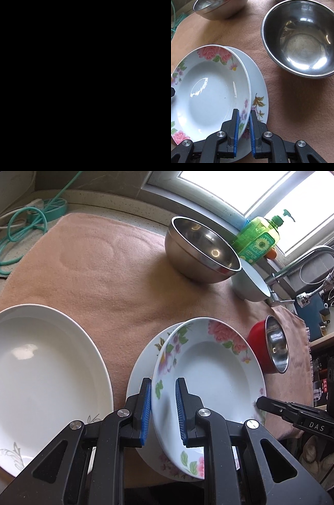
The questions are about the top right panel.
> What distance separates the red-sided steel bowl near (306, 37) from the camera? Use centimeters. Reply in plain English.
Its depth is about 13.7 cm.
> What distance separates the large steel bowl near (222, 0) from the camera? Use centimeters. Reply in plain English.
Its depth is about 15.5 cm.
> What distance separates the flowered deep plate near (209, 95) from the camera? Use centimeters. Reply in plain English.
Its depth is about 16.7 cm.
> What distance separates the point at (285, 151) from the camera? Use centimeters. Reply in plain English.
Its depth is about 5.8 cm.
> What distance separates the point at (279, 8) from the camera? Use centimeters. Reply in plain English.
Its depth is about 11.9 cm.
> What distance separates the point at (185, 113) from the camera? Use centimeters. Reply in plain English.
Its depth is about 17.0 cm.
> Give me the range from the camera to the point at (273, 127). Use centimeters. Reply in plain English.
Around 14.4 cm.
